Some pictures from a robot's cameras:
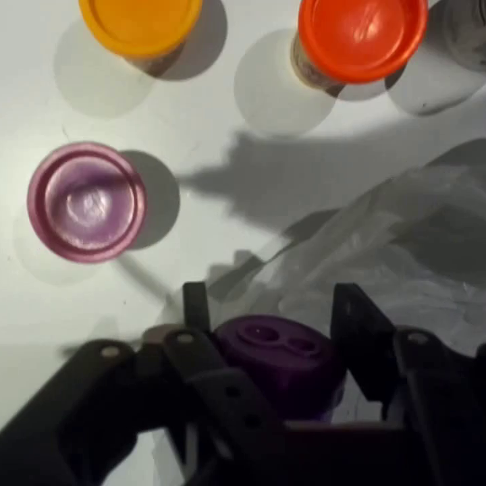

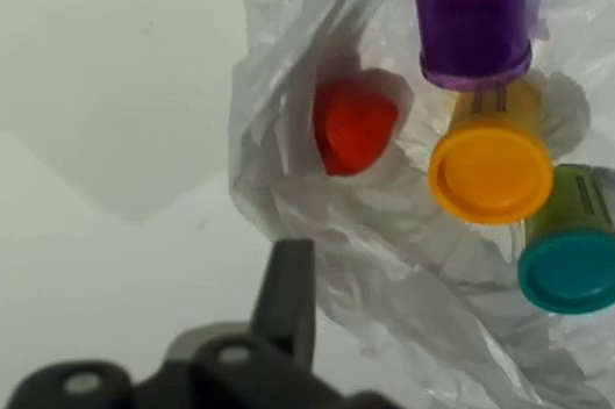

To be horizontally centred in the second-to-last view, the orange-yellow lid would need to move right.
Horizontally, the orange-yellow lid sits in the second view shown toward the right.
